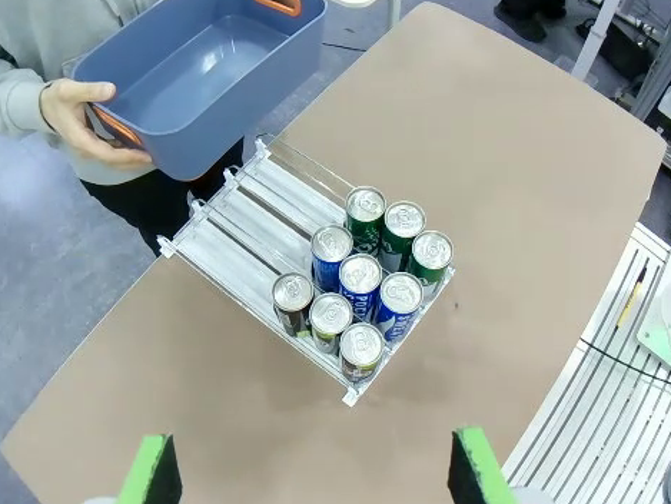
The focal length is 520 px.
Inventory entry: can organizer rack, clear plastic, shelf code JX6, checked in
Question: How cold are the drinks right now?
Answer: Can't tell from a photo, it doesn't show the temperature of the drinks.

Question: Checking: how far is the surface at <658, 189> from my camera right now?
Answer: 1895 mm

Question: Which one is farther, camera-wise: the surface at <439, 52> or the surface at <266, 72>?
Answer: the surface at <439, 52>

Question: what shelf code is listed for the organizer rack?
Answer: The listed shelf code is JX6.

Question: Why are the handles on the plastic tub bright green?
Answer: They aren't green, the tub's handles are orange.

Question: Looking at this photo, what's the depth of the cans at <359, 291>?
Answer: 603 mm

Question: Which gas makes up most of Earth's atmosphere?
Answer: Nitrogen, at roughly 78 percent by volume of dry air.

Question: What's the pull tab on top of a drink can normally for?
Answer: It's used to lever open the can so you can drink or pour from it.

